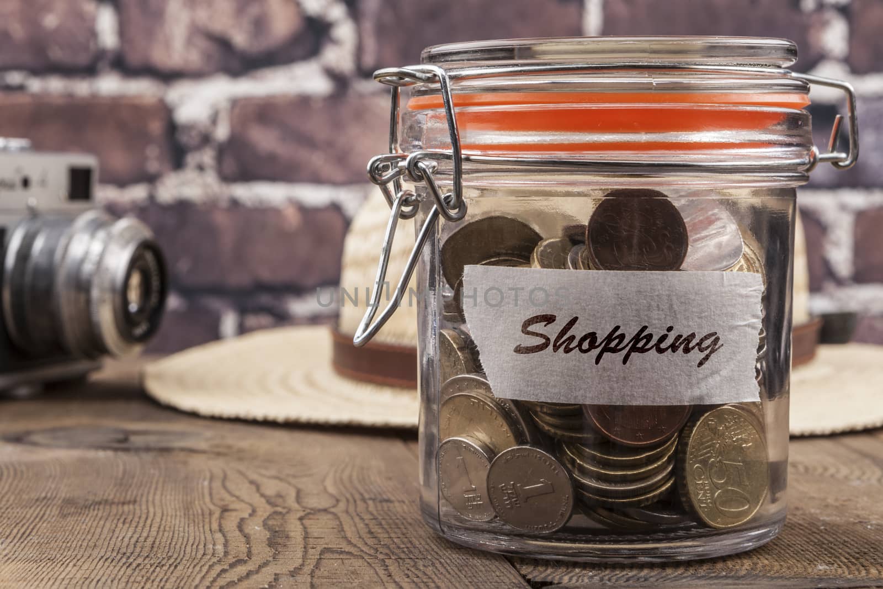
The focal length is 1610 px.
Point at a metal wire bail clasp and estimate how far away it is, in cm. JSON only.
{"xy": [408, 198], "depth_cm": 35.1}
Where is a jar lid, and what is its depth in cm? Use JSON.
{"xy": [620, 52], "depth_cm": 32.1}
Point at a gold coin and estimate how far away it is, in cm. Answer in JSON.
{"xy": [724, 466], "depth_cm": 32.4}
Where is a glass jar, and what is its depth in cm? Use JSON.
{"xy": [601, 288], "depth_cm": 31.4}
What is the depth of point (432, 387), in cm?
34.7
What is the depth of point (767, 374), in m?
0.339
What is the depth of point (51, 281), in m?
0.502
